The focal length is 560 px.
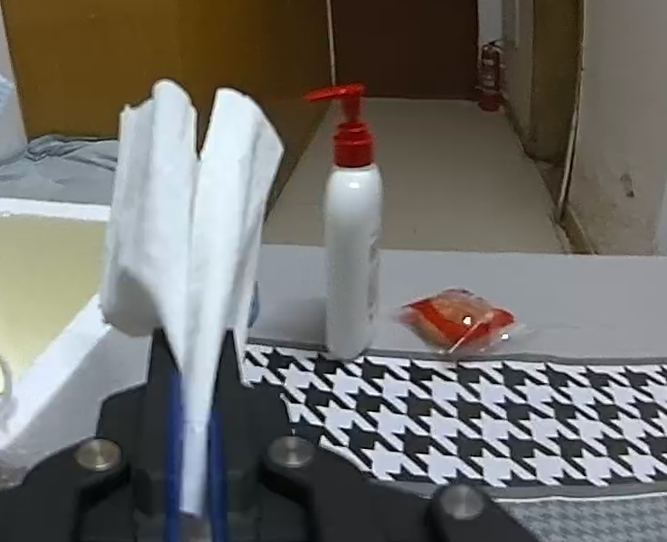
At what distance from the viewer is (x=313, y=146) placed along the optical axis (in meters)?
2.981

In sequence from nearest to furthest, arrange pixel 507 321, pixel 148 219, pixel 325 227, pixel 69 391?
pixel 148 219
pixel 69 391
pixel 325 227
pixel 507 321

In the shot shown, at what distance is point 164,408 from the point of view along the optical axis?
0.088m

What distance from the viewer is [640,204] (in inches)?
54.41

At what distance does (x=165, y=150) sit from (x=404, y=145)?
2.955 meters

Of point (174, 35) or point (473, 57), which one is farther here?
point (473, 57)

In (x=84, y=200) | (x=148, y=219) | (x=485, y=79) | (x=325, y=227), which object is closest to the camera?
(x=148, y=219)

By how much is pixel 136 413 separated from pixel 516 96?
330.7 cm

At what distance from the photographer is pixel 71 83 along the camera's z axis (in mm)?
1406

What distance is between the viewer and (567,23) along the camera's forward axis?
2.351 m

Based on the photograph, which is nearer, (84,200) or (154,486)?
(154,486)

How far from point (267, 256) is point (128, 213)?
436 mm

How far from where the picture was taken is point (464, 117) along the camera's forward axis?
3.380m

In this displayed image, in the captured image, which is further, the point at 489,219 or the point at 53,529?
the point at 489,219

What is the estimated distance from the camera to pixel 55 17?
1295 mm

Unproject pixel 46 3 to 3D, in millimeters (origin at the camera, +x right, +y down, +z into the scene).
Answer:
(-781, -755, 1272)

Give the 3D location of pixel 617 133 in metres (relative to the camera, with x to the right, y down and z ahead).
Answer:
(0.917, -0.385, 1.542)

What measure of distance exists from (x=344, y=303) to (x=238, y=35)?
161.5cm

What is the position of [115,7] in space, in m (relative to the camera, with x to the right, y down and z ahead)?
(-0.556, -0.700, 1.266)

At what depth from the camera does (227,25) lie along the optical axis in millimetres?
1632

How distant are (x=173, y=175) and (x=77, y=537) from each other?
0.084m

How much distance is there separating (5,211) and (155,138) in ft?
0.729

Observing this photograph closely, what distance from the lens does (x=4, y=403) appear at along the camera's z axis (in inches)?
6.19
